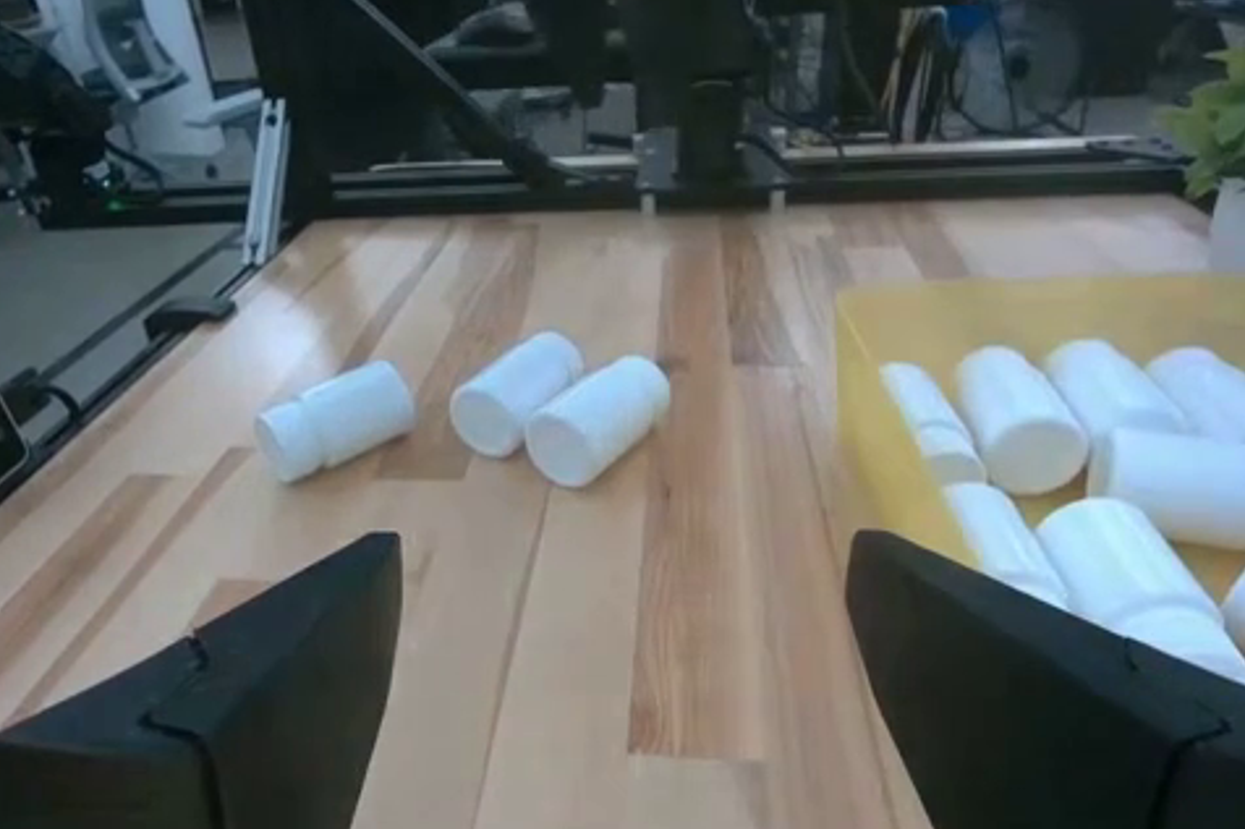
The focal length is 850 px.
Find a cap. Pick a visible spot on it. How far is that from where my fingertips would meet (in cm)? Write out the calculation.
Where the fingertips would meet: pixel (629, 562), depth ≈ 10.9 cm
Cap: pixel (291, 443), depth ≈ 39.5 cm
Ahead = object depth − fingertip depth = 39.5 − 10.9 = 28.6 cm
Right of the fingertips ≈ -13.0 cm
Down from the fingertips ≈ -0.6 cm
Total distance = √(ahead² + right² + down²) = √(28.6² + (-13.0)² + (-0.6)²) = 31.4 cm
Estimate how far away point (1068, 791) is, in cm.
6.7
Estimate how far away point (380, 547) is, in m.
0.100
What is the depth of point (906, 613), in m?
0.090
